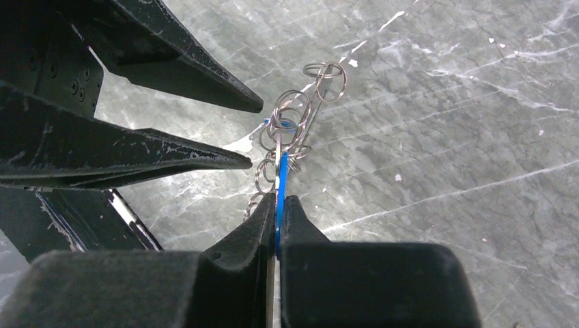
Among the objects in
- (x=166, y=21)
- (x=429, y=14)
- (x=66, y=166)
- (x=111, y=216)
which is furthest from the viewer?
(x=111, y=216)

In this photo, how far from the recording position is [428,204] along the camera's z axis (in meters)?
0.272

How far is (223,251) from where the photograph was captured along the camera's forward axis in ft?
0.250

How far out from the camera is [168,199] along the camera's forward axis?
0.946 feet

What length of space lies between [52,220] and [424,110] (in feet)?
1.229

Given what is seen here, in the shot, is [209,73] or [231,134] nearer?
[209,73]

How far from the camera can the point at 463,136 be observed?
265mm

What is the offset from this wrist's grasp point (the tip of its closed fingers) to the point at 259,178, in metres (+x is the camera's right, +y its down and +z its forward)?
(-0.027, -0.004, 0.132)

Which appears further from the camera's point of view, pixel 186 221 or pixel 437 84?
pixel 186 221

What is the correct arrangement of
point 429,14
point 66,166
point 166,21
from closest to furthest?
point 66,166, point 166,21, point 429,14

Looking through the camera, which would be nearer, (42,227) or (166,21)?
(166,21)

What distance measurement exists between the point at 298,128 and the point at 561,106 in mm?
233

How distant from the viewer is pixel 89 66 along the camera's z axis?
13.0 cm

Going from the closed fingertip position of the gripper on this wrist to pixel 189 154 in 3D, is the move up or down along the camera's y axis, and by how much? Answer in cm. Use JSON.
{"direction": "up", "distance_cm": 2.2}

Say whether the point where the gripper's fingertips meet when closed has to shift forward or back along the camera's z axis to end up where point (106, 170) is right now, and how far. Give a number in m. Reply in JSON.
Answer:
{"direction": "back", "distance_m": 0.056}

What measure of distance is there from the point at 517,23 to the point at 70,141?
1.087 ft

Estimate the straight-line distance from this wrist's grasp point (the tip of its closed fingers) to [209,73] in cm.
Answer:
6.9

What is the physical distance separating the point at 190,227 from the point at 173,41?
8.48 inches

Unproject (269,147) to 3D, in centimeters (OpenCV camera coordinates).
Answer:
(-2.4, -1.4, 27.8)

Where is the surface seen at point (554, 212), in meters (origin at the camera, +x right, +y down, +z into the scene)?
(0.234, 0.045, 0.265)

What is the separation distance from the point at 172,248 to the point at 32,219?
0.146 metres

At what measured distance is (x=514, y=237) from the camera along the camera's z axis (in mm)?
268

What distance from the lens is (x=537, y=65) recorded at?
257mm

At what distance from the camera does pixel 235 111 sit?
27.8 cm

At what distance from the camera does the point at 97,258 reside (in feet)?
0.108

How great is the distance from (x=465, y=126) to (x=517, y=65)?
0.224 ft

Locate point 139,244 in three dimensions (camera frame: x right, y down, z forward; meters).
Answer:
(-0.154, 0.081, 0.293)
